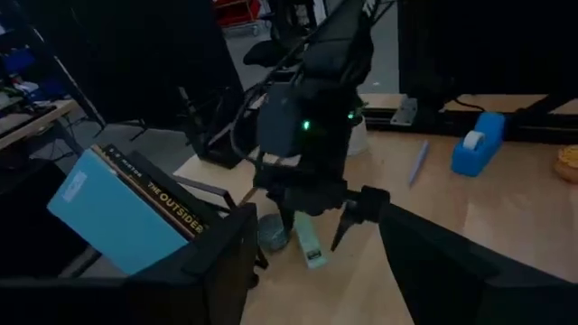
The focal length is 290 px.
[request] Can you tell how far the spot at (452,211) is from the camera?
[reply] around 48.6 centimetres
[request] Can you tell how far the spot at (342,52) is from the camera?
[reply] around 33.2 centimetres
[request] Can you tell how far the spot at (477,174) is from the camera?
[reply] around 52.6 centimetres
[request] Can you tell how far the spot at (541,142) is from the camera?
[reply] around 54.2 centimetres
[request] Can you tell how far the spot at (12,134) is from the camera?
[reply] around 172.6 centimetres
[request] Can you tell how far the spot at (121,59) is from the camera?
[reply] around 243.6 centimetres
